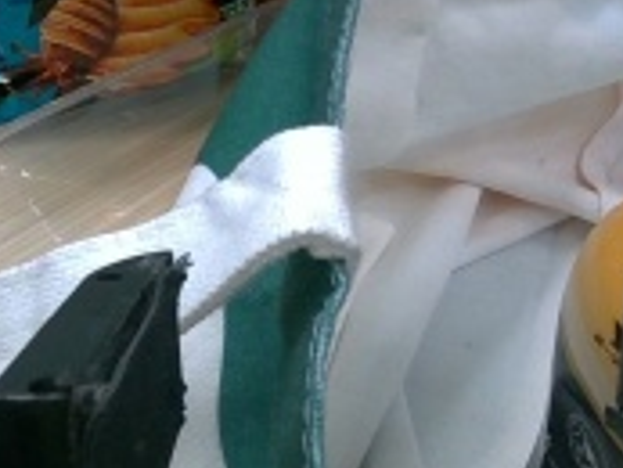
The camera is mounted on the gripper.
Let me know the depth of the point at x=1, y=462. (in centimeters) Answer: 6.7 cm
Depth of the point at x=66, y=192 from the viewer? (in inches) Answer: 13.4 in
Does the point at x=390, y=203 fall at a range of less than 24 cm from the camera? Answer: no
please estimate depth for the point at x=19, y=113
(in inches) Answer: 14.2 in
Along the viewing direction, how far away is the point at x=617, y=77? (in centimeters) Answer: 27.3 cm
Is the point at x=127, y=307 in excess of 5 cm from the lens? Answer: yes
